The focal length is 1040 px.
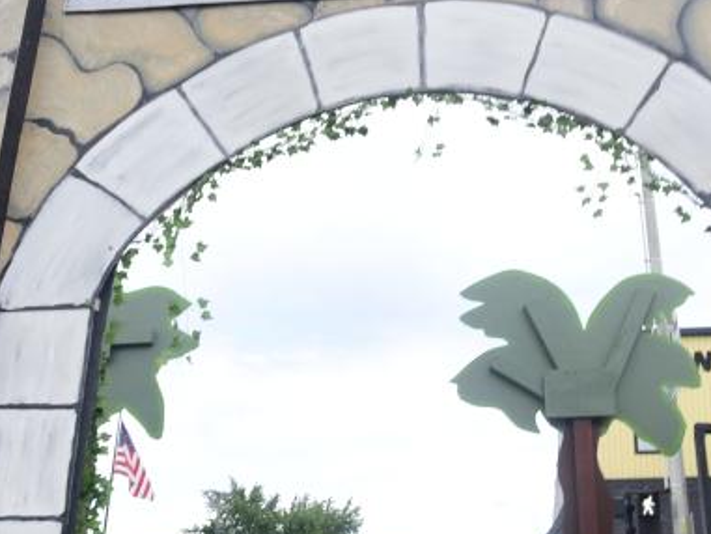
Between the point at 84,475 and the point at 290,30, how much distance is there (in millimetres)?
1593

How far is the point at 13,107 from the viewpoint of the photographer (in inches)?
139

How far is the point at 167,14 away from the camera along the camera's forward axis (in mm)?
3691

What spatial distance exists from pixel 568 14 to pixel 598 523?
4268 mm

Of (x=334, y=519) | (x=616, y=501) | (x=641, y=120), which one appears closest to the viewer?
(x=641, y=120)

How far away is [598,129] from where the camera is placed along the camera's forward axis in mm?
3659

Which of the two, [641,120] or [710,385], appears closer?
[641,120]

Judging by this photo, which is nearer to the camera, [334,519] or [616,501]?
[616,501]

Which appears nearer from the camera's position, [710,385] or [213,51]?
[213,51]

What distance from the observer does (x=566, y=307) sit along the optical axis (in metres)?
7.75

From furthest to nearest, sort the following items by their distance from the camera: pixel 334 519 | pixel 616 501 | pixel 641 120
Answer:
1. pixel 334 519
2. pixel 616 501
3. pixel 641 120

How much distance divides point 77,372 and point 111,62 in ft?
3.60

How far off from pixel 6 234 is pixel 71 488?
2.85ft

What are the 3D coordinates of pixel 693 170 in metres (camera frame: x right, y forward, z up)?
(1.05, 3.18, 0.30)

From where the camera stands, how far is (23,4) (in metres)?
3.69

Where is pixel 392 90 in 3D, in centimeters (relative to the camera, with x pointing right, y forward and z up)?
(13, 350, 58)

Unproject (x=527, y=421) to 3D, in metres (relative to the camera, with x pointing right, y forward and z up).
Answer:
(1.28, 7.56, -1.14)

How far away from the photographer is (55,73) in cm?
365

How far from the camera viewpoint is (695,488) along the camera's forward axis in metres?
17.3

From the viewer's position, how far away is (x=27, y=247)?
3.38 meters

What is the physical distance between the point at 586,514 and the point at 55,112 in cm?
460

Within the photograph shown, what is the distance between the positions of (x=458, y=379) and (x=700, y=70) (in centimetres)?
468

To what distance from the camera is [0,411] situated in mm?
3171
